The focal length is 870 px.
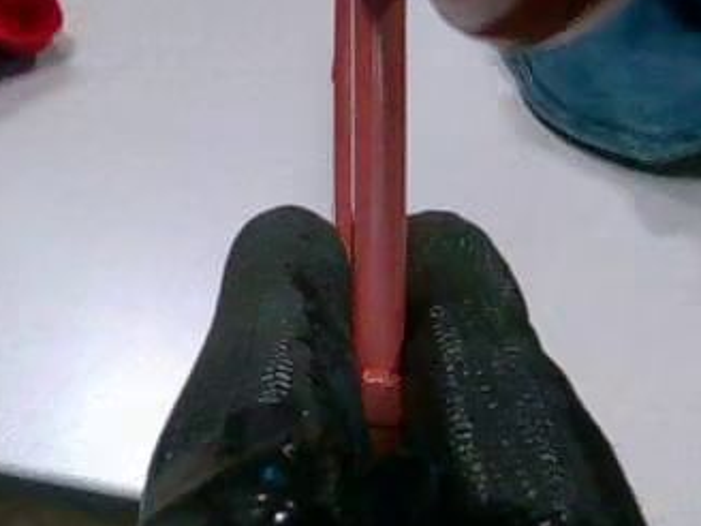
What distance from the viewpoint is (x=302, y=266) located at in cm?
7.8

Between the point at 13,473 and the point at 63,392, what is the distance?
2.8 cm

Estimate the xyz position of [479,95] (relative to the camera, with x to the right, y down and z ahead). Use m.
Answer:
(0.052, -0.068, 0.351)

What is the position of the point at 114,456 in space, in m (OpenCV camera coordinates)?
(-0.062, 0.050, 0.228)

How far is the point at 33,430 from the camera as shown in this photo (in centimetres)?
23.4

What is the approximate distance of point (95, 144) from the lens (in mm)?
345

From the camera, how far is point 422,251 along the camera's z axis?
8.6 cm

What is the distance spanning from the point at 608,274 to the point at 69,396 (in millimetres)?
162

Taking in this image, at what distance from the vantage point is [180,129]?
0.349 meters

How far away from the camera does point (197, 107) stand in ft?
1.187

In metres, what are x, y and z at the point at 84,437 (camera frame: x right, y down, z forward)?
(-0.071, 0.046, 0.233)

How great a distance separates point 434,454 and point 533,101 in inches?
11.34

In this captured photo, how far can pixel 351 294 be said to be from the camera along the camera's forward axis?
3.14 inches

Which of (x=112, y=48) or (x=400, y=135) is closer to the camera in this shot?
(x=400, y=135)

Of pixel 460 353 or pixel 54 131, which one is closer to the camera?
pixel 460 353

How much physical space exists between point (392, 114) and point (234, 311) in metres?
0.025

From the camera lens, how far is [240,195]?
0.311 metres

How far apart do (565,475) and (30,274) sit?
0.255 m

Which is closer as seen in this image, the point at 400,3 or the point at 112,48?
the point at 400,3

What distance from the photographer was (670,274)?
0.869 ft

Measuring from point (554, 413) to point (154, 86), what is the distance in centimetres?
34.2
